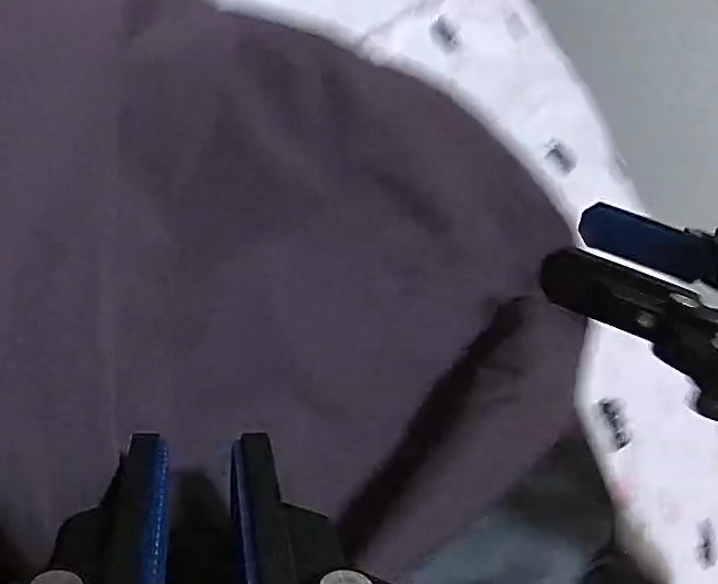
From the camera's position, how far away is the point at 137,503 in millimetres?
88

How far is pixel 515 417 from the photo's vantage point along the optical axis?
7.27 inches

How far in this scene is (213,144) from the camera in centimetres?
15.7

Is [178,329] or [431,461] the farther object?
[431,461]

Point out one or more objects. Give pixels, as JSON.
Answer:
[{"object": "dark purple garment", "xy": [133, 202]}]

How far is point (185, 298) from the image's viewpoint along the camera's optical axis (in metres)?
0.144

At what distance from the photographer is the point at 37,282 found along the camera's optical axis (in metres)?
0.114

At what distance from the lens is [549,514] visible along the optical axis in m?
0.231

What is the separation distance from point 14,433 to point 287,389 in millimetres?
66

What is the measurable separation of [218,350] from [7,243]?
0.053 m

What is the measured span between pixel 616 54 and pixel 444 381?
147.6 cm

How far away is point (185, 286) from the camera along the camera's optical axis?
145 millimetres

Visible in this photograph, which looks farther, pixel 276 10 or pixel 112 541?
pixel 276 10

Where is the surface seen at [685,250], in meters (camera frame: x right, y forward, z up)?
(0.134, 0.253, 0.016)

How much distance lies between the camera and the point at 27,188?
115 millimetres

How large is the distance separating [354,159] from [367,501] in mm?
94

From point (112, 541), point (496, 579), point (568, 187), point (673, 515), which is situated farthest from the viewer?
point (568, 187)

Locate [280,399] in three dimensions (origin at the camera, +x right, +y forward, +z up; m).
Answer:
(-0.017, 0.153, -0.024)
